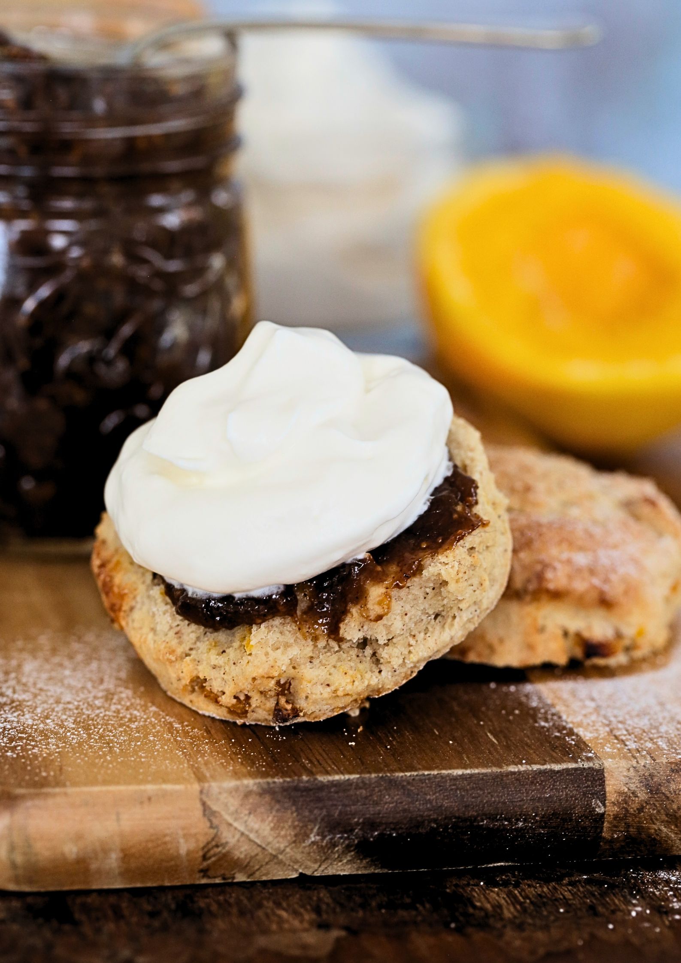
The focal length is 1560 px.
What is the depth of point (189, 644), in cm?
25.8
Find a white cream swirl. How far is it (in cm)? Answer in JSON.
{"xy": [280, 463], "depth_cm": 25.0}
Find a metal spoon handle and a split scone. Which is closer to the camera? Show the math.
Metal spoon handle: at (387, 34), depth ≈ 30.6 cm
Split scone: at (301, 529), depth ≈ 24.2 cm
Depths: 24.2 < 30.6
Closer to the camera: split scone
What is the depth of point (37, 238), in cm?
29.7
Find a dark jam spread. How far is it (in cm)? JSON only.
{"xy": [352, 575], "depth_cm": 25.0}
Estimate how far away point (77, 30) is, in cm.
33.2
